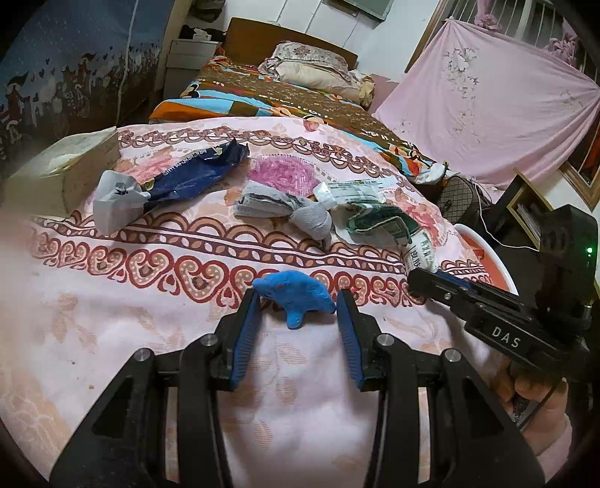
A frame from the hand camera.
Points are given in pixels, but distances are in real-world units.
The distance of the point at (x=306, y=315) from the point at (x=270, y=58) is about two hundred twenty-five centimetres.
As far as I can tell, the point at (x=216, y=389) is six centimetres from the camera.
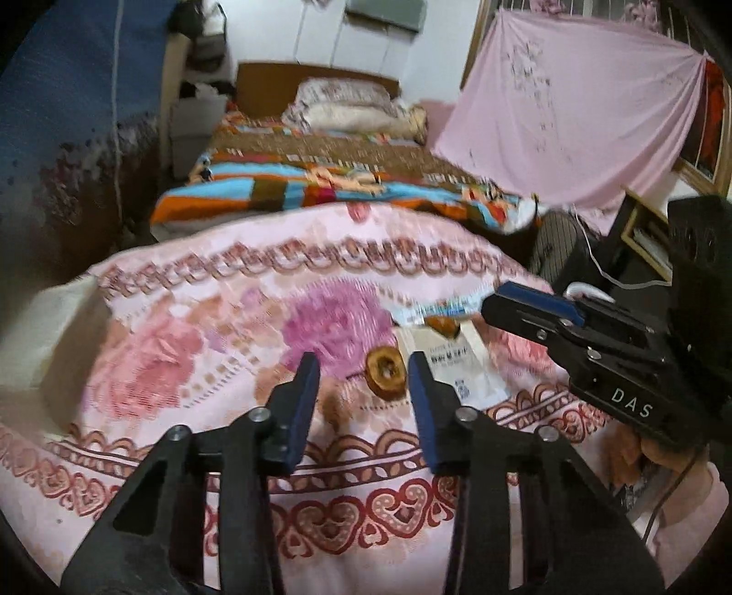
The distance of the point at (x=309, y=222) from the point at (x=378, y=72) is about two hundred sixty-three centimetres.
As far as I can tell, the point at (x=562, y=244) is seventy-eight centimetres from the camera.
